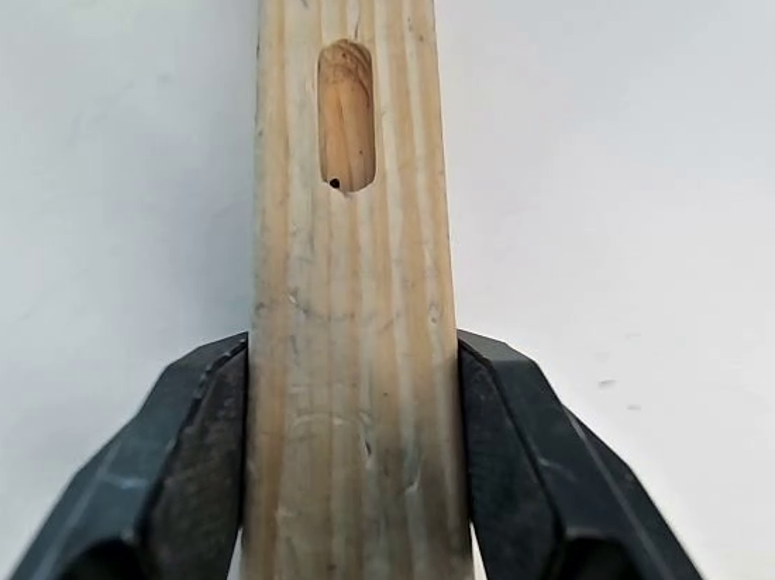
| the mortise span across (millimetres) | 12 |
